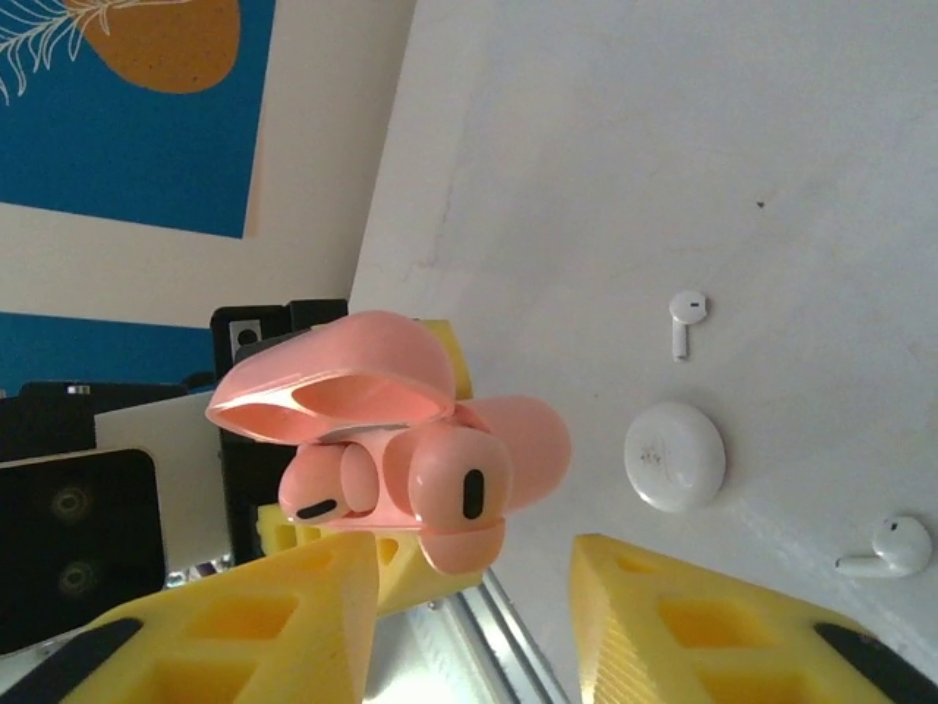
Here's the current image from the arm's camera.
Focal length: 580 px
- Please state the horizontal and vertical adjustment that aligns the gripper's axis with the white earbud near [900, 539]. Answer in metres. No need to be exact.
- Shift 0.14 metres to the right and 0.07 metres down.
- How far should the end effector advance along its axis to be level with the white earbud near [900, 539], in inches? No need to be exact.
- Approximately 3 inches.
